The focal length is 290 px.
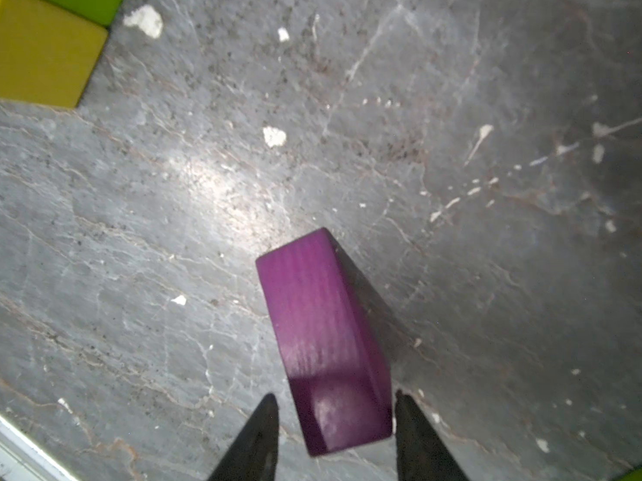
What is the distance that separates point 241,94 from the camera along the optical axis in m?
0.09

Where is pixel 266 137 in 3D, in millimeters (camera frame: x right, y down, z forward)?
(-18, -31, 96)

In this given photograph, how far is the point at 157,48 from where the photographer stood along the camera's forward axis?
0.317 feet

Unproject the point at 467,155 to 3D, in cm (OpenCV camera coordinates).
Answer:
(4.4, -2.4, 8.5)

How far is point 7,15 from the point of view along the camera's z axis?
78 millimetres

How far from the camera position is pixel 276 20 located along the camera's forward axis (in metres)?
0.09

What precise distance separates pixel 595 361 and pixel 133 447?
20.0 centimetres

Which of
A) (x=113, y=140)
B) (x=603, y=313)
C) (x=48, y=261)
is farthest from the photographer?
(x=48, y=261)

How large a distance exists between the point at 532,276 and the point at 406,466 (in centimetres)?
6.6

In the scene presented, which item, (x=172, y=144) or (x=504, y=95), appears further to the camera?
(x=172, y=144)

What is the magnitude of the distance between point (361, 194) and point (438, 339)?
5.6 cm

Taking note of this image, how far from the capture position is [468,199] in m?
0.09

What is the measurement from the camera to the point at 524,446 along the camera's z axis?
0.10 m

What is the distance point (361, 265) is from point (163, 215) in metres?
0.07

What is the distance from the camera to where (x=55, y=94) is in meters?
0.10

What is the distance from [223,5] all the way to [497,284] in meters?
0.12

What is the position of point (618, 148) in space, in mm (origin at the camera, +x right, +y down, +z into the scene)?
(84, -24, 76)

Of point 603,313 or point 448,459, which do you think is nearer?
point 448,459

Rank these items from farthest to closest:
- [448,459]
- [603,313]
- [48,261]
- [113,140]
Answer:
[48,261] > [113,140] > [603,313] > [448,459]

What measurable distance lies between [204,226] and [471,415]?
120mm

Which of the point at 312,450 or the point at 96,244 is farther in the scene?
the point at 96,244

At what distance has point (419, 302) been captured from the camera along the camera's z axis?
0.10 m

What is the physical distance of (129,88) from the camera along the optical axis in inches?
4.02
